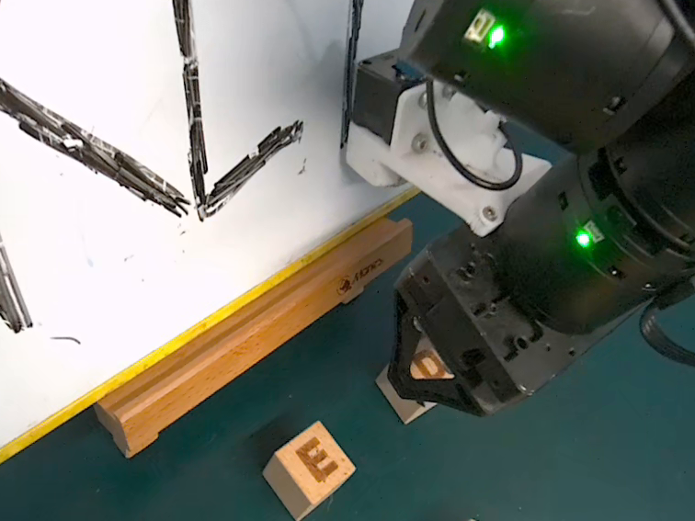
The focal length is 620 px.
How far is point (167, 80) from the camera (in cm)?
21.1
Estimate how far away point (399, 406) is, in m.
0.342
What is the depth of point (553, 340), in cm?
23.2
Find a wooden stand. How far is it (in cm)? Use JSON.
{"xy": [216, 357], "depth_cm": 26.6}
